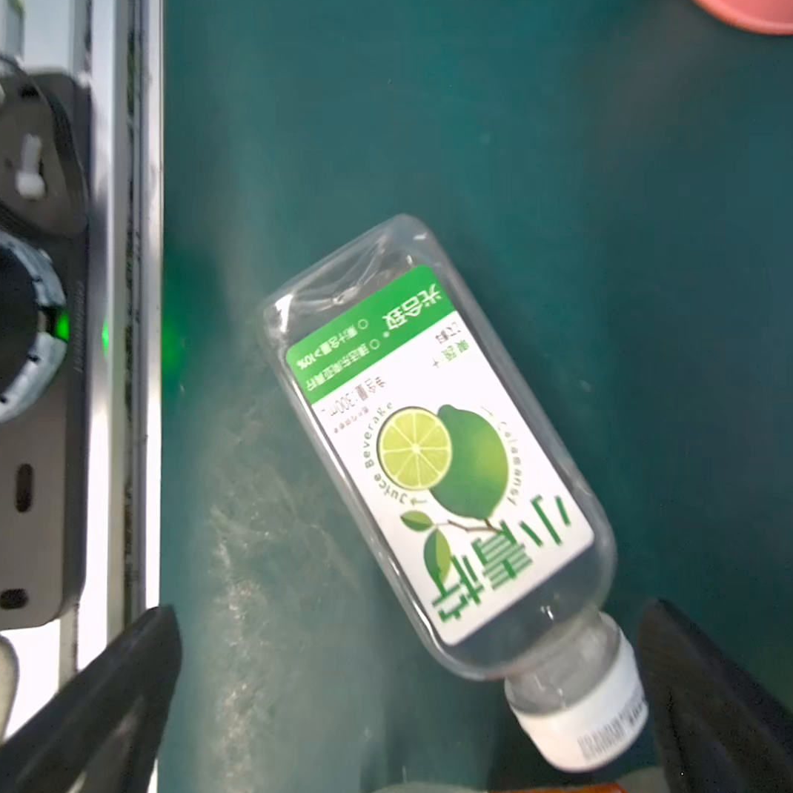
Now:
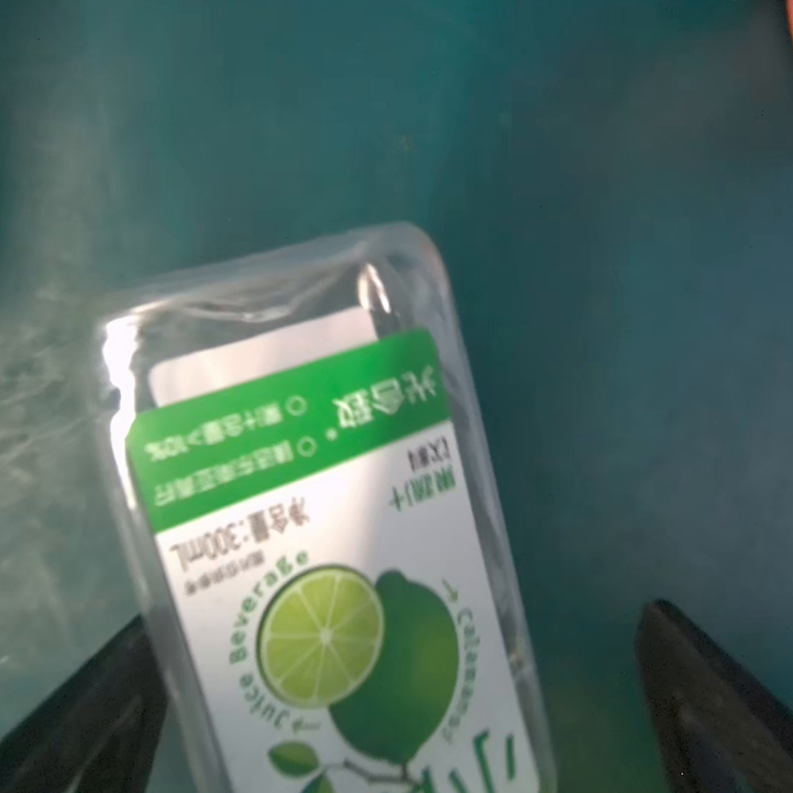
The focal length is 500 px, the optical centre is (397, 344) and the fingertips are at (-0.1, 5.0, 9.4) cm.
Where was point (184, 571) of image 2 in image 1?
[330, 422]
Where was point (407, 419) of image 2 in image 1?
[428, 316]
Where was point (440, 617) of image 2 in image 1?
[485, 428]
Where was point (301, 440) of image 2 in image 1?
[370, 341]
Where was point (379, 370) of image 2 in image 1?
[404, 294]
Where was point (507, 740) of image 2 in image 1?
[556, 500]
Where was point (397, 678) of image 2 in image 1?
[467, 467]
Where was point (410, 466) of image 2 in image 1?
[438, 342]
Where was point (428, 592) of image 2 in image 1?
[473, 414]
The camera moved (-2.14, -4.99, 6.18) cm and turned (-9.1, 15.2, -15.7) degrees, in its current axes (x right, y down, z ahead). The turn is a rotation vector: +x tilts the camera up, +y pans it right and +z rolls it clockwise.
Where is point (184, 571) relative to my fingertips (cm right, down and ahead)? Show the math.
Match in image 1: (330, 422)
Lens distortion: small
With the camera's turn undone = (330, 422) rotated by (9.1, -15.2, 15.7) degrees = (180, 304)
Parallax in y = 304 - 571 = -267 px
Pixels from centre = 304 - 344 = -40 px
Depth = (focal length * move down - pixels from centre * move ahead) / parallax = (500 * (-4.99) - (-40) * 6.18) / (-267) = (-2495 - (-247.2)) / (-267) = -2247.8 / (-267) = 8.4 cm
Right of the camera ~ -3.6 cm
Down from the camera ~ 3.6 cm
From the fingertips = (right, down, depth) - fingertips = (-3.6, 3.6, 8.4) - (-0.1, 5.0, 9.4) = (-3.5, -1.4, -1.0) cm
Between the fingers? maybe
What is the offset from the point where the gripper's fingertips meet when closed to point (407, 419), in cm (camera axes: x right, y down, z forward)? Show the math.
Match in image 1: (428, 316)
Lens distortion: small
With the camera's turn undone = (428, 316) rotated by (9.1, -15.2, 15.7) degrees = (313, 226)
Parallax in y = 226 - 419 = -193 px
Pixels from centre = 226 - 344 = -118 px
Depth = (focal length * move down - pixels from centre * move ahead) / parallax = (500 * (-4.99) - (-118) * 6.18) / (-193) = (-2495 - (-729.24)) / (-193) = -1765.76 / (-193) = 9.1 cm
Right of the camera = (x - centre x) * depth / focal length = (407 - 397) * 9.1 / 500 = 0.2 cm
Down from the camera = (y - centre y) * depth / focal length = (419 - 344) * 9.1 / 500 = 1.4 cm
From the fingertips = (right, down, depth) - fingertips = (0.2, 1.4, 9.1) - (-0.1, 5.0, 9.4) = (0.3, -3.6, -0.3) cm
Between the fingers? no
